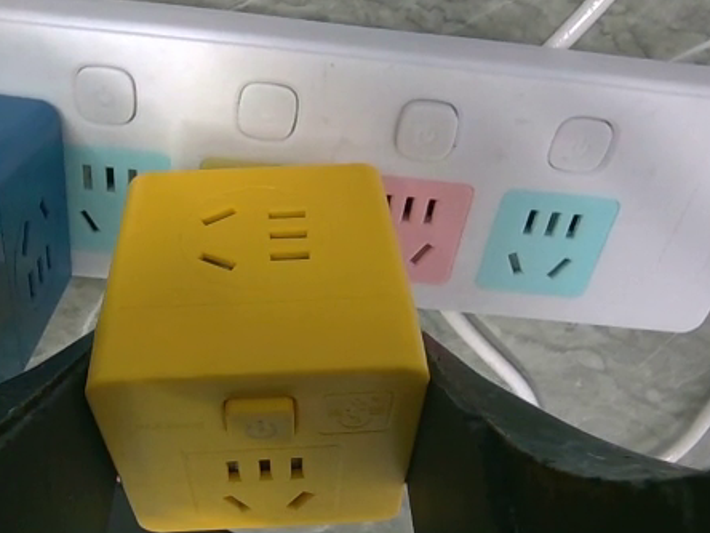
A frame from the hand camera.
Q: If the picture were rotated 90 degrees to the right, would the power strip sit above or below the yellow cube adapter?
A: below
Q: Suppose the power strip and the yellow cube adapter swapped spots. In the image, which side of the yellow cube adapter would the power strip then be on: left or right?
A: left
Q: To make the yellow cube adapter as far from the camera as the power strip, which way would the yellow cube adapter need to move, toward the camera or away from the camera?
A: away from the camera
